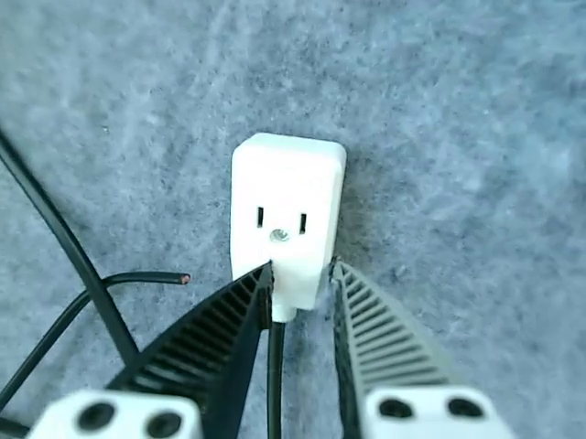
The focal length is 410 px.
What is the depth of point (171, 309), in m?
0.150
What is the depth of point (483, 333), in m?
0.136
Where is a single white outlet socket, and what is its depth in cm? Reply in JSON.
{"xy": [286, 206], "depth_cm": 11.6}
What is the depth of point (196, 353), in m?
0.091
